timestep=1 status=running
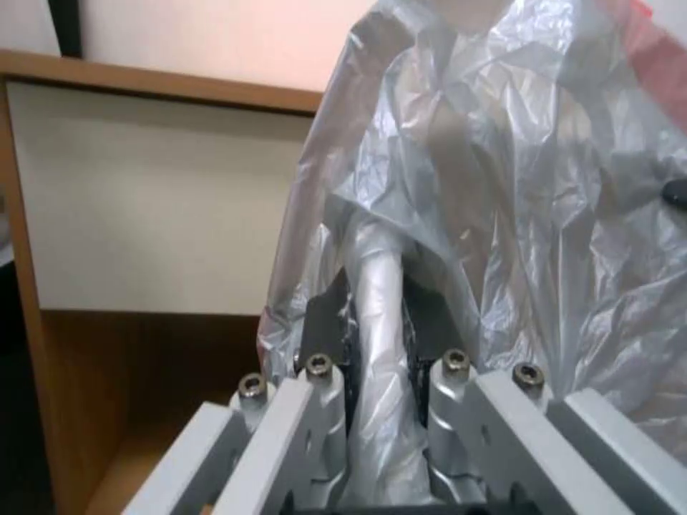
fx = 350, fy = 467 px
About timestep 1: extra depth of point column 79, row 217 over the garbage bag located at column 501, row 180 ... 5.9 inches
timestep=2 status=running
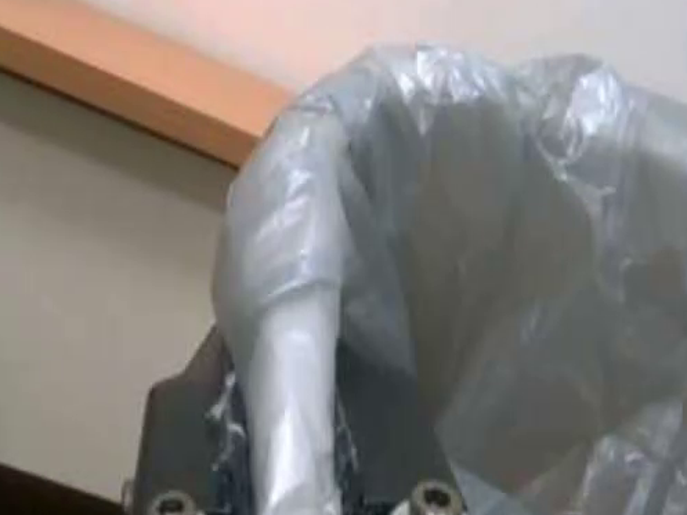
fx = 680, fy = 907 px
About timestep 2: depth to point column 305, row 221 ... 5.2 inches
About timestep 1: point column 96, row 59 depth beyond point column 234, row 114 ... 9.9 inches
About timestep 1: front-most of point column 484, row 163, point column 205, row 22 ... point column 484, row 163
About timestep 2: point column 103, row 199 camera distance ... 11.9 inches
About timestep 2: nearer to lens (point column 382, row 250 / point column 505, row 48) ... point column 382, row 250
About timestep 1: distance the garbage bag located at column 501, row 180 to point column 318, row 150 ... 3.0 inches
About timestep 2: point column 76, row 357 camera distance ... 12.4 inches
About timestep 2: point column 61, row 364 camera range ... 12.4 inches
